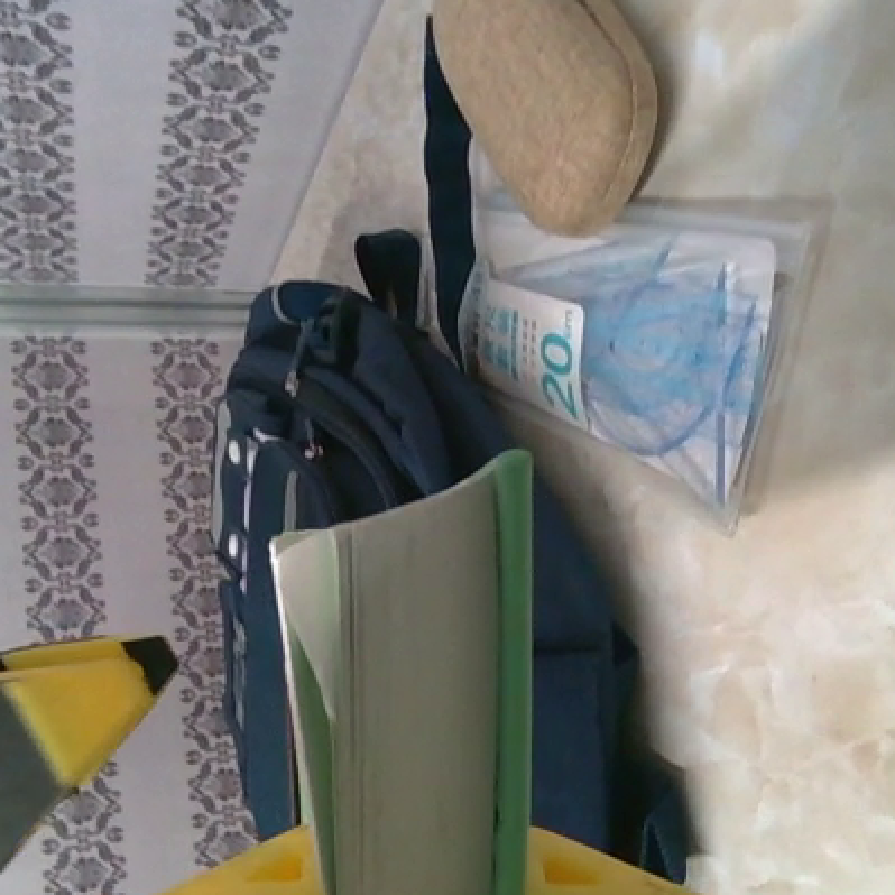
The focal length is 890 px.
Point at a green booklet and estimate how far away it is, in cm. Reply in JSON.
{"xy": [404, 606], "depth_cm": 6.4}
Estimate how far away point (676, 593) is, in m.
0.292
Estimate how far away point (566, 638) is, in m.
0.299
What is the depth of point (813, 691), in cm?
24.0
